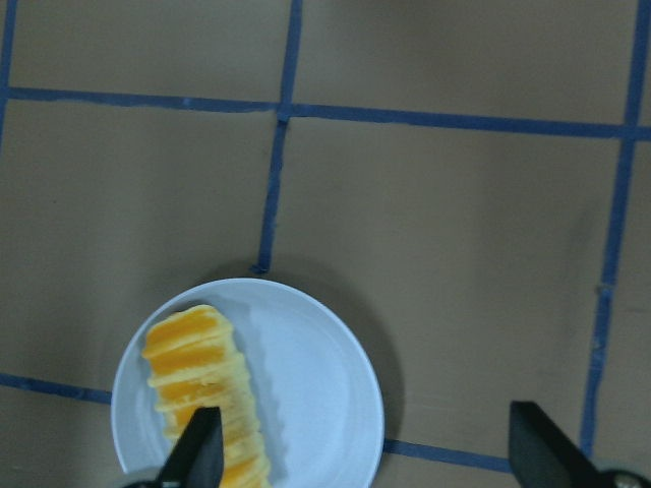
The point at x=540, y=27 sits 33 cm from the camera.
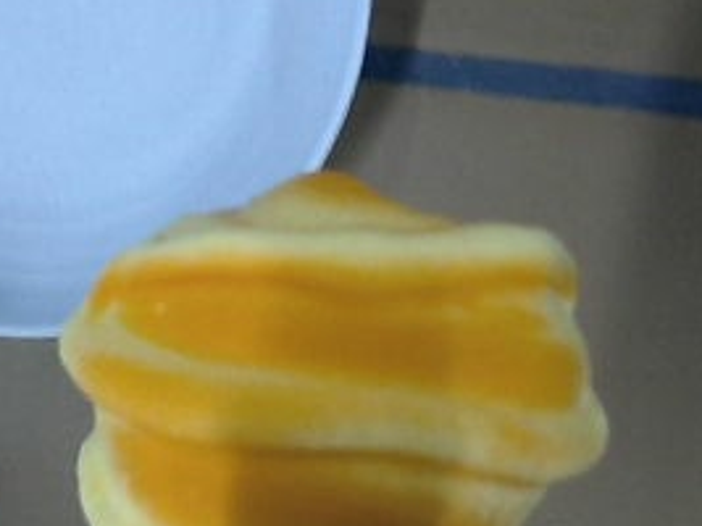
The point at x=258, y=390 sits 13 cm from the camera.
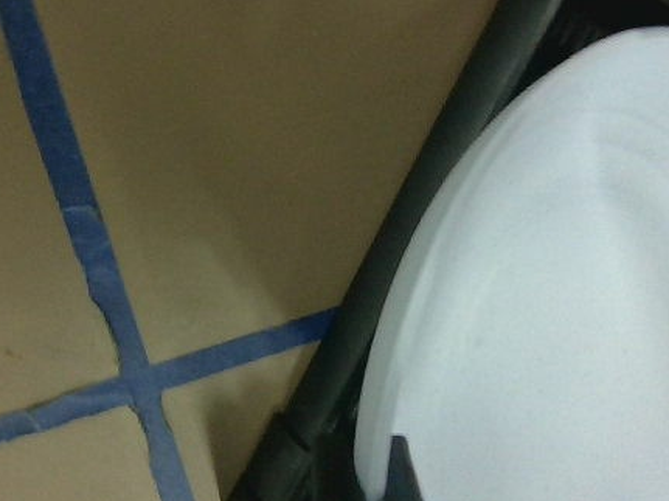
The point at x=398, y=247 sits 22 cm from the camera.
